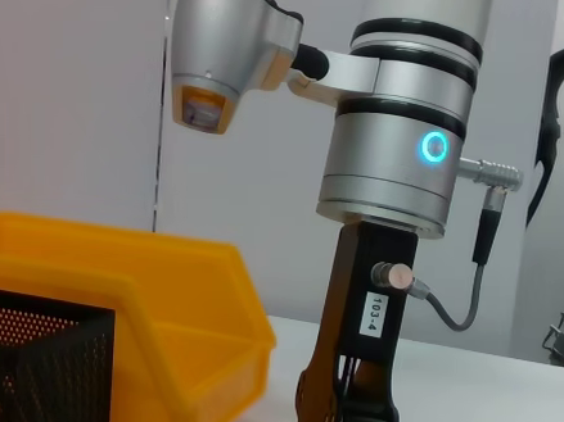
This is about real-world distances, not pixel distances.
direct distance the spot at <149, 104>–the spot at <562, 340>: 1443 millimetres.
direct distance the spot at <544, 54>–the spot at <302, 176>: 272 millimetres.
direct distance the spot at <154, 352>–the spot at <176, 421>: 38 millimetres.
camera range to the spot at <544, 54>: 787 millimetres.
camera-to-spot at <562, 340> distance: 1936 millimetres.
